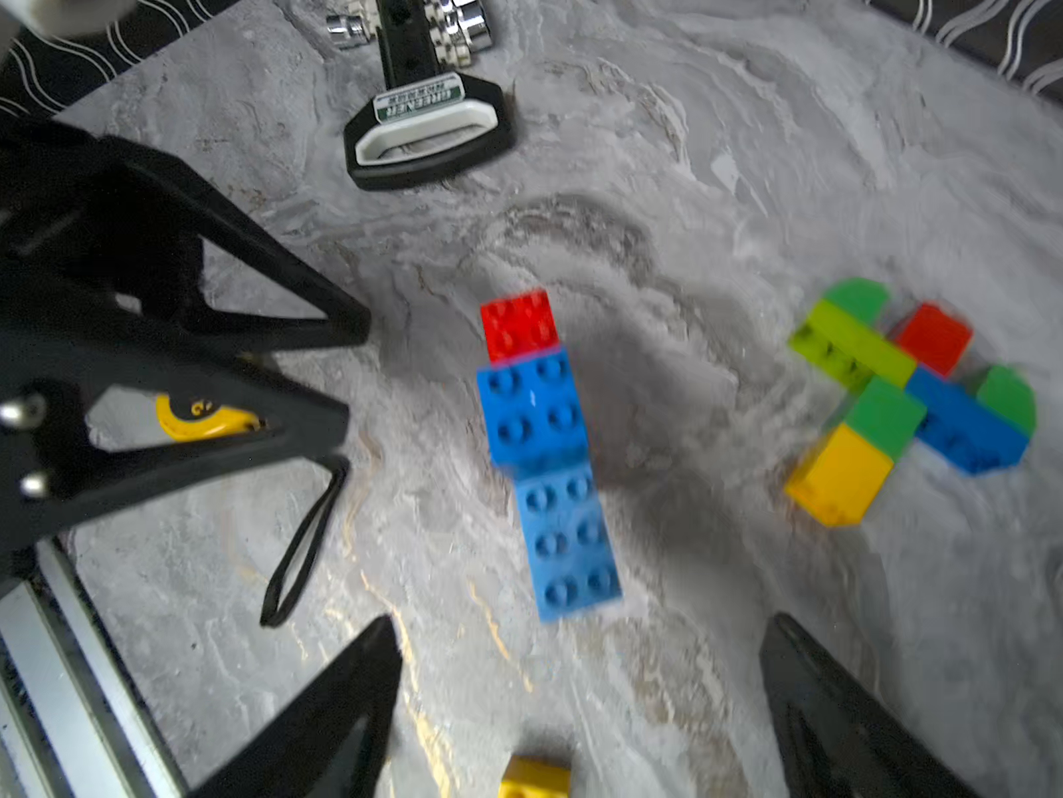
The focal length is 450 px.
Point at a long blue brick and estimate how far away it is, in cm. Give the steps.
Location: (567, 544)
Edges: (527, 552), (606, 532)
Apparent size = √((606 − 527)² + (552 − 532)²) = 81 px
Physical size ≈ 3.0 cm
Distance from the camera = focal length × physical size / apparent size = 450 × 3.0 / 81 = 16.7 cm
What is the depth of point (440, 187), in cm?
34.8
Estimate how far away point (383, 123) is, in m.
0.347
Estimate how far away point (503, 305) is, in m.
0.201
